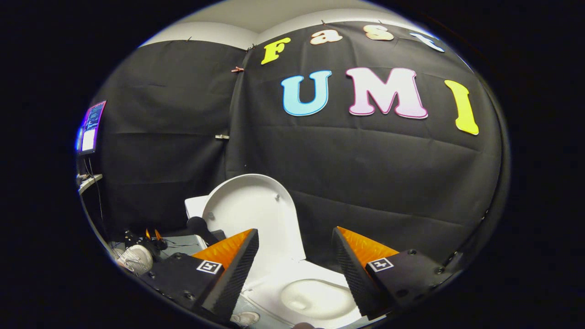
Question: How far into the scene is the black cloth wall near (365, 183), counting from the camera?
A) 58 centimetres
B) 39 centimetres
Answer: A

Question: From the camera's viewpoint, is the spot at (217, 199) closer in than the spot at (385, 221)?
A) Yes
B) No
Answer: A

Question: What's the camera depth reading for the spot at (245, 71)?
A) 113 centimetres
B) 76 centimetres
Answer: A

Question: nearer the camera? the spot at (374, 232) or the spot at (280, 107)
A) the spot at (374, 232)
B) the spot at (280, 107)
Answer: A

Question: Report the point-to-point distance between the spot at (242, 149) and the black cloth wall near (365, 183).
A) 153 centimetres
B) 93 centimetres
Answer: B

